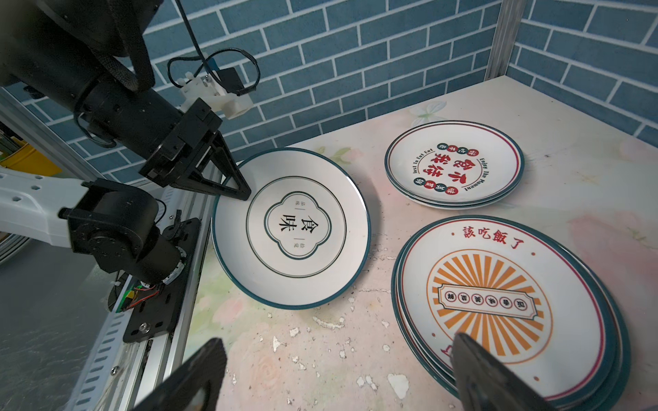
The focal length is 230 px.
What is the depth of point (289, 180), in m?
0.307
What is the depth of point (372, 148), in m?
0.485
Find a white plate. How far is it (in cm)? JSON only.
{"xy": [291, 237], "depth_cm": 29.3}
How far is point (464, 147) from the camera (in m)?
0.408
